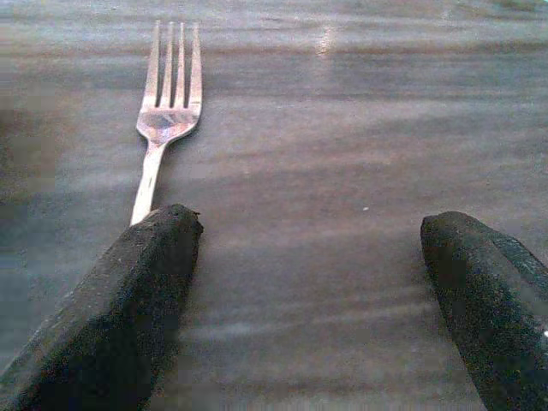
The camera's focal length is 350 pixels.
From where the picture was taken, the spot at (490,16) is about 18.4 cm away.
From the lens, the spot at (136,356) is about 6.4 cm away.
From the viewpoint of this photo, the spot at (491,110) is 14.0 cm away.
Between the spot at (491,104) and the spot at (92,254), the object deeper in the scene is the spot at (491,104).
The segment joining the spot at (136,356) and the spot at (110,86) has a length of 11.0 cm.
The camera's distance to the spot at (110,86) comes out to 13.5 cm.
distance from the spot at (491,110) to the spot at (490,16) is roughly 8.0 cm
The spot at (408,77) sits 14.9 cm from the camera.
